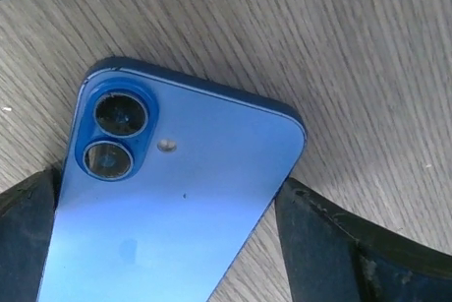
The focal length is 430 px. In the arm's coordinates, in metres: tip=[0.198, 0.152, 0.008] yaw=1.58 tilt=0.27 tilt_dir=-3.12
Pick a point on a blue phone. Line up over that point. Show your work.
Blue phone: pixel (184, 150)
Spot straight below the gripper: (164, 182)
Error right in the picture ≈ 0.006 m
Error up in the picture ≈ 0.020 m
Picture right, in the arm's axes = (cos(yaw), sin(yaw)) = (cos(1.58), sin(1.58)) = (-0.009, 1.000)
Picture up, in the arm's axes = (-sin(yaw), cos(yaw)) = (-1.000, -0.009)
Move = error right * picture right + error up * picture up = 0.006 * (-0.009, 1.000) + 0.020 * (-1.000, -0.009) = (-0.020, 0.006) m
Goal = tip + move = (0.198, 0.152) + (-0.020, 0.006) = (0.178, 0.158) m
Length of the move = sqrt((-0.020)^2 + 0.006^2) = 0.021 m
Lined up already (within 0.02 m)? 0.021 >= 0.02, so no
